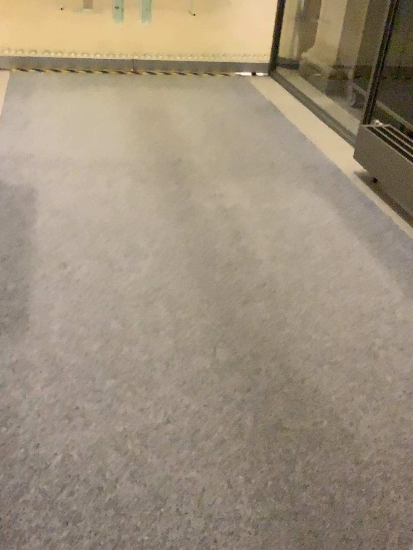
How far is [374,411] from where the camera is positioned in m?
1.81

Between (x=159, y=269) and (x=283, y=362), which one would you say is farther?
(x=159, y=269)

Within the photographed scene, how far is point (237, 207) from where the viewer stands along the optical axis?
3.02 meters

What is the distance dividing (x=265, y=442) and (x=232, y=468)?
14cm

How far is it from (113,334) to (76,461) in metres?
0.57

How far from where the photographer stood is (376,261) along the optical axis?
2627 millimetres

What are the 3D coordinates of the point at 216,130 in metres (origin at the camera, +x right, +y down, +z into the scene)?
(0.07, -1.05, 4.04)

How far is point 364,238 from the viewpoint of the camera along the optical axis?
2811mm

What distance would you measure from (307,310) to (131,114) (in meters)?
2.54

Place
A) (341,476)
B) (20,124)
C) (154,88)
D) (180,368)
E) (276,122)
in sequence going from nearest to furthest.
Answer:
(341,476) < (180,368) < (20,124) < (276,122) < (154,88)

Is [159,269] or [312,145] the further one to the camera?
[312,145]

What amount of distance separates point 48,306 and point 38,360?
0.32 meters

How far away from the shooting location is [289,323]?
85.9 inches

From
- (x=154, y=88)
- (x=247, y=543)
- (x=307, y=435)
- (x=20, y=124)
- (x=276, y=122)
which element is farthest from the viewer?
(x=154, y=88)

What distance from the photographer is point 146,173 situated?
3288 mm

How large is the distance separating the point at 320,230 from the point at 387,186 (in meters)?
0.60

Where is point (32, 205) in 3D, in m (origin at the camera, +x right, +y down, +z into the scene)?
(-0.89, -0.36, 2.87)

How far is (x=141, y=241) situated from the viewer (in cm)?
265

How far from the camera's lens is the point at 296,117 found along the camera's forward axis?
4443mm

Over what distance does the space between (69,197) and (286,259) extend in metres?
1.22

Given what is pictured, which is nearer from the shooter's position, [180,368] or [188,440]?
[188,440]

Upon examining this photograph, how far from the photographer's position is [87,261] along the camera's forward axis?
8.07 feet

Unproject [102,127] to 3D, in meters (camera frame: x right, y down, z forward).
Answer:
(-0.72, -1.03, 3.90)
